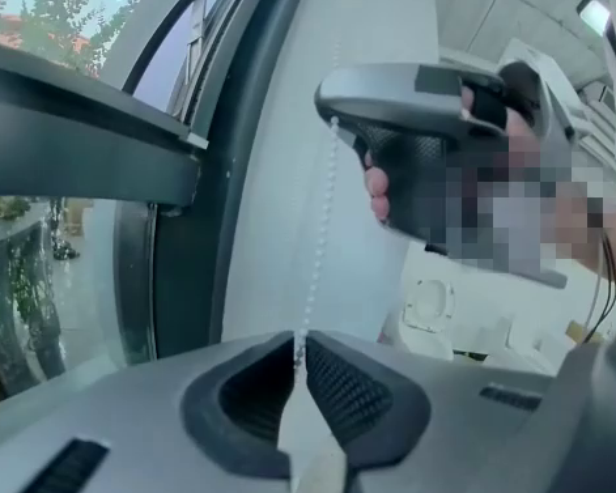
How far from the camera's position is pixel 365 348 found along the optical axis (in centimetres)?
8.9

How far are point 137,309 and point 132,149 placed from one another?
32.7 cm

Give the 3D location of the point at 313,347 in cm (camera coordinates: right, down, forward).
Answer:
(0.3, 5.4, 10.0)

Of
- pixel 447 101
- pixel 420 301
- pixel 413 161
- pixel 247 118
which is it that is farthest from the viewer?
pixel 420 301

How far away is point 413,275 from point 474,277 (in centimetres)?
58.5

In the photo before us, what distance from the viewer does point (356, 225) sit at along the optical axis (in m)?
0.232

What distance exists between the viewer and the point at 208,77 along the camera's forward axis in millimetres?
168

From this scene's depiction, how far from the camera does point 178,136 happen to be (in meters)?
0.171

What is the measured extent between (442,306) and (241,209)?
175.5 centimetres

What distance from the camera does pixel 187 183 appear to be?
8.75 inches

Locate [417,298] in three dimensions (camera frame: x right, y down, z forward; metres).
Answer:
(0.881, 0.426, 1.455)

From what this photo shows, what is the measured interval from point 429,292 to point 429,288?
3.3 cm

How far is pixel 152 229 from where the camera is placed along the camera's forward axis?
0.266 m

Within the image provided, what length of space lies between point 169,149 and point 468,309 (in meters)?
2.100

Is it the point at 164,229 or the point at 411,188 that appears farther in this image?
the point at 164,229

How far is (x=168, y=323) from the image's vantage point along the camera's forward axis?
29.4 centimetres

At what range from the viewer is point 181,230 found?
253mm

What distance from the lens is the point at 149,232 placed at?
0.877 ft

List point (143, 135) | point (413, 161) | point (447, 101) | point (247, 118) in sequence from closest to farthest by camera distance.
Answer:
point (447, 101)
point (413, 161)
point (143, 135)
point (247, 118)

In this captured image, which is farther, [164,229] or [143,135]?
[164,229]

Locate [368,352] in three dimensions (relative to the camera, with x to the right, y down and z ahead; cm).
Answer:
(2.8, 4.9, 8.4)

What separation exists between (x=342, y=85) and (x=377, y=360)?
133 millimetres

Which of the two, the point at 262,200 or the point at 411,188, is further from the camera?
the point at 262,200
